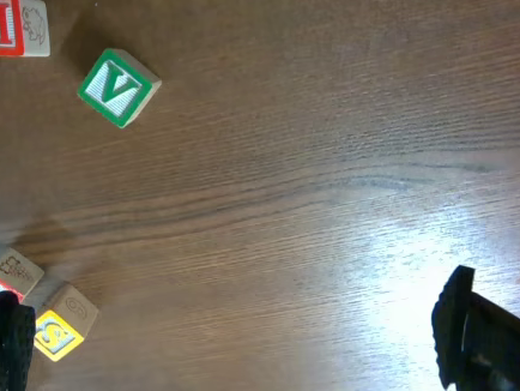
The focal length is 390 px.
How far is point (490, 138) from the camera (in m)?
0.234
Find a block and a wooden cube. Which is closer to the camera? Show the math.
Block: pixel (119, 86), depth ≈ 20.2 cm
Wooden cube: pixel (66, 319), depth ≈ 24.8 cm
Depths: 20.2 < 24.8
Closer to the camera: block
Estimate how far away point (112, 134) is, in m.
0.241
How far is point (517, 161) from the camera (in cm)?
23.8
